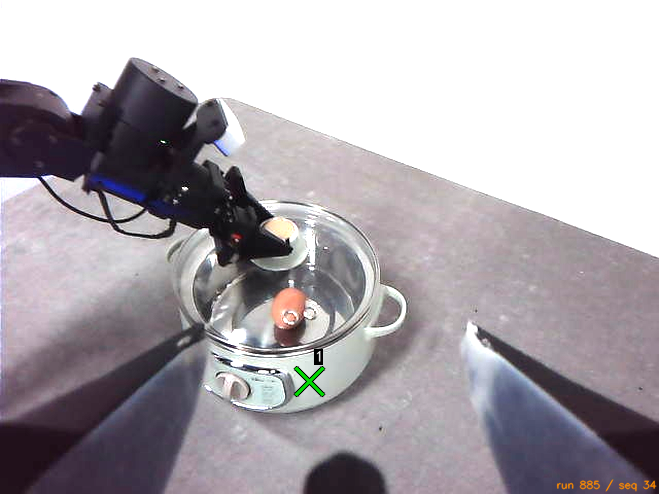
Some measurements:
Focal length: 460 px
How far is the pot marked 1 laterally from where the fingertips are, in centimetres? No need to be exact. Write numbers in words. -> left three centimetres
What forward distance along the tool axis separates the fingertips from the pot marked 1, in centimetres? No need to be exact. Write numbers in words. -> thirty centimetres
